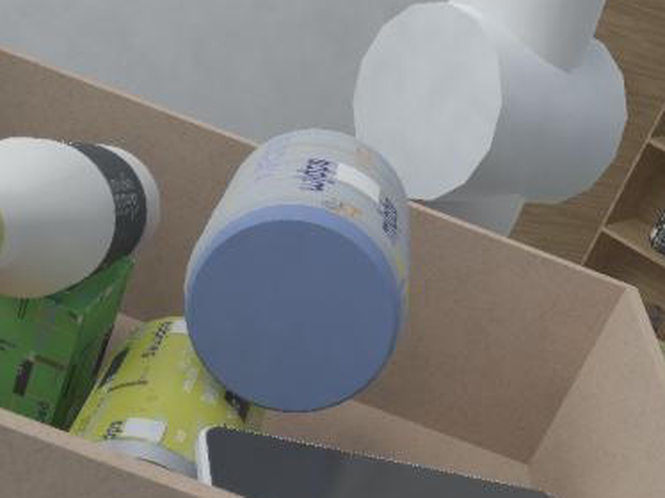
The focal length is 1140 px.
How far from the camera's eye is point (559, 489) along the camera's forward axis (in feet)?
1.86

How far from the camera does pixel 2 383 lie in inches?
18.21

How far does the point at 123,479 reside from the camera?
306mm

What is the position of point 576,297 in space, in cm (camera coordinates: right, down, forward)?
(12.6, 2.5, 59.2)

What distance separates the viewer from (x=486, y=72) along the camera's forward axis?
60.9 cm

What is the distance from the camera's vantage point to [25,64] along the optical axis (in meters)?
0.57

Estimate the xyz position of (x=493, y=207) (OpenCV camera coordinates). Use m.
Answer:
(0.093, -0.024, 0.667)

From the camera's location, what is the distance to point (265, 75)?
2.83 m

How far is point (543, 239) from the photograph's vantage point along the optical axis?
6.672 feet

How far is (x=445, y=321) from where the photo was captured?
0.60 meters

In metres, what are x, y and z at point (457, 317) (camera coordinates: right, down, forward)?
(0.066, 0.036, 0.602)

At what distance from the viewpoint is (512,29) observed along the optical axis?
628 mm
